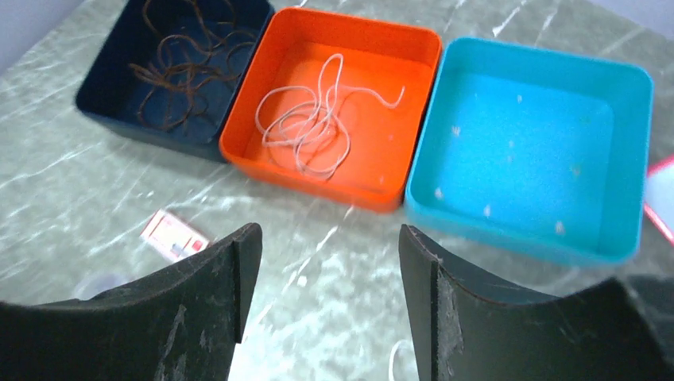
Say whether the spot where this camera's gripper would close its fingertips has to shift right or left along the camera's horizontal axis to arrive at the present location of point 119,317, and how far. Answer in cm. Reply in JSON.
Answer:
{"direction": "left", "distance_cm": 3.0}

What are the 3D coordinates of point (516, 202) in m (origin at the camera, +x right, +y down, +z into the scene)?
(0.171, 0.013, 0.339)

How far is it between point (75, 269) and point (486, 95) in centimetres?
49.2

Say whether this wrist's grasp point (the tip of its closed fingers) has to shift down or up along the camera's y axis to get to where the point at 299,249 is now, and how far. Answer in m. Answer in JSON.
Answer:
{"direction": "down", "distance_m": 0.044}

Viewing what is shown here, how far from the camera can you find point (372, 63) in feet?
1.321

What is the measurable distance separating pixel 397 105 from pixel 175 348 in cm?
34.9

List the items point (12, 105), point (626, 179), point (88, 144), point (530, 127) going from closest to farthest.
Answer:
1. point (626, 179)
2. point (530, 127)
3. point (88, 144)
4. point (12, 105)

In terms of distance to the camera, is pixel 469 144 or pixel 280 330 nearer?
pixel 280 330

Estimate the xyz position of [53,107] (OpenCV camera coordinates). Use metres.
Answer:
(-0.379, -0.107, 0.446)

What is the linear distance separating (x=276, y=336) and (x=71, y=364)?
1.006ft

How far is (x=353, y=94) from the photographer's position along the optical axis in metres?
0.394

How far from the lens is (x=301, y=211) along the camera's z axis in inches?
14.35

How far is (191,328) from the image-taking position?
80 millimetres

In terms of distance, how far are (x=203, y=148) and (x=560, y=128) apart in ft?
1.201

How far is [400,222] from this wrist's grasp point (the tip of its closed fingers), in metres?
0.210

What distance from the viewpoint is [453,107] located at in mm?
374

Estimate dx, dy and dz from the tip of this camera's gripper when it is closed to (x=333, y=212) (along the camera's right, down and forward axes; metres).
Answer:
(-0.005, 0.006, 0.211)

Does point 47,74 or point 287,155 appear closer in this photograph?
point 287,155

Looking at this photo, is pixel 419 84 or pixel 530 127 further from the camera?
pixel 419 84

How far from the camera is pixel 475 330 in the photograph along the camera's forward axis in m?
0.063

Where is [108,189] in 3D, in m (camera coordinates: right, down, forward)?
(-0.276, 0.000, 0.401)

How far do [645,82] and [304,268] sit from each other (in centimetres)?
35.6

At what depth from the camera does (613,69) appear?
31.5cm

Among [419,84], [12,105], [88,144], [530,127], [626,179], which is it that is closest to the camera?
[626,179]

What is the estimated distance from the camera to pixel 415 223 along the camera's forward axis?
13.59 inches

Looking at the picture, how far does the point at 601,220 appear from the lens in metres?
0.323

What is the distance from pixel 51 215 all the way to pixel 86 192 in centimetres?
4.8
